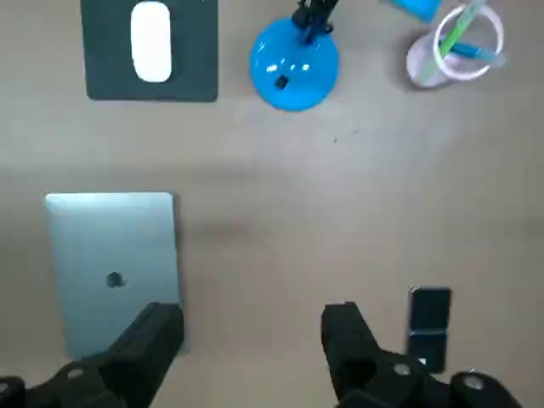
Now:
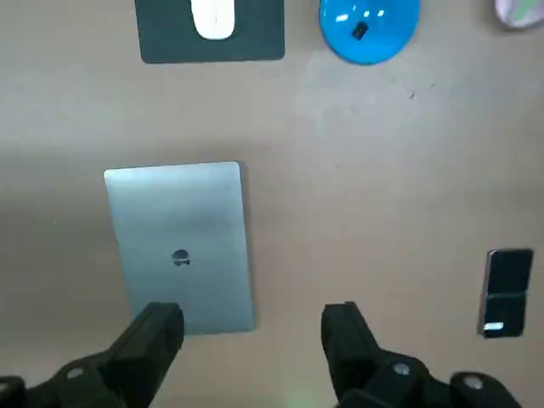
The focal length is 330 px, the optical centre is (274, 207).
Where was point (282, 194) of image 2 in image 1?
[214, 225]
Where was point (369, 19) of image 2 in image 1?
[293, 72]
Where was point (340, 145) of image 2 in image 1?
[269, 182]
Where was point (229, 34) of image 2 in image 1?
[167, 78]
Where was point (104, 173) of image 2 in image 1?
[45, 197]
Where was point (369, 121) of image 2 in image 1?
[296, 161]
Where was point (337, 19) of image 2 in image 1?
[268, 69]
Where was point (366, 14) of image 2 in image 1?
[292, 67]
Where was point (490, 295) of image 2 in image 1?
[412, 331]
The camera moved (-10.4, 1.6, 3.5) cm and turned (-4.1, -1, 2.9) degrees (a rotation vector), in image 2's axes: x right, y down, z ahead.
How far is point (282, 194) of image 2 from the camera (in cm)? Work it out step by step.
Same point in image 1: (214, 225)
Lens distortion: small
With the camera's turn undone = (214, 225) rotated by (4.1, 1, -2.9) degrees = (220, 204)
Shift in x = 220 - 282 = -62 px
Pixels from centre = 220 - 274 = -54 px
Depth = (focal length × move right - pixels from centre × move ahead) / shift = (330 × (-10.4) - (-54) × 3.5) / (-62) = (-3432 - (-189)) / (-62) = -3243 / (-62) = 52.3 cm
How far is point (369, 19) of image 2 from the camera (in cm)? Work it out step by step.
Same point in image 1: (293, 72)
Lens distortion: small
With the camera's turn undone = (293, 72) rotated by (4.1, 1, -2.9) degrees = (292, 42)
Shift in x = 292 - 369 = -77 px
Pixels from centre = 292 - 274 = 18 px
Depth = (focal length × move right - pixels from centre × move ahead) / shift = (330 × (-10.4) - 18 × 3.5) / (-77) = (-3432 - 63) / (-77) = -3495 / (-77) = 45.4 cm
